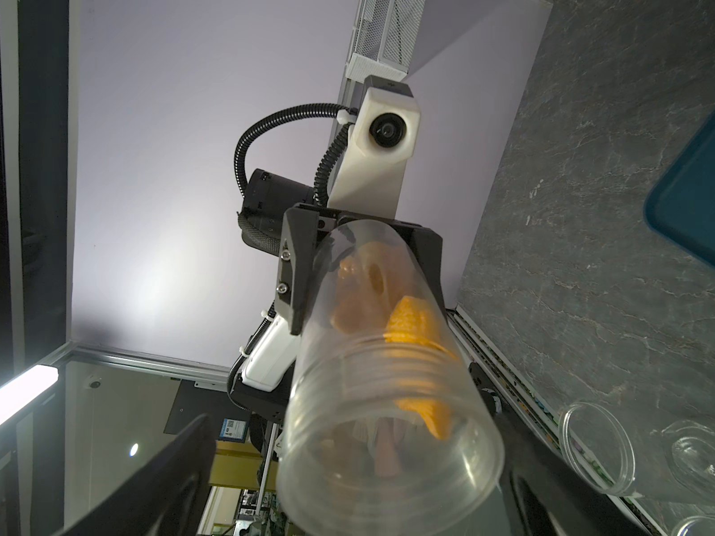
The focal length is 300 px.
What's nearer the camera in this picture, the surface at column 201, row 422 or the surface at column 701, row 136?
the surface at column 201, row 422
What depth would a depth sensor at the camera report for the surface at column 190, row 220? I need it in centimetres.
68.4 centimetres
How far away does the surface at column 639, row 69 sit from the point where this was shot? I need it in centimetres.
40.2 centimetres
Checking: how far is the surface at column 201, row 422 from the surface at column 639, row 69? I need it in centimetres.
60.4 centimetres
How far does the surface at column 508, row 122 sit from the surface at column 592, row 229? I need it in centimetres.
35.5 centimetres
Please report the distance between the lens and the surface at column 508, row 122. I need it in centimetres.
67.5 centimetres
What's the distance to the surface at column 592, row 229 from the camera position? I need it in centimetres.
42.9 centimetres
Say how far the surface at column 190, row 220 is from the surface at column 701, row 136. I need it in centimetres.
83.6 centimetres
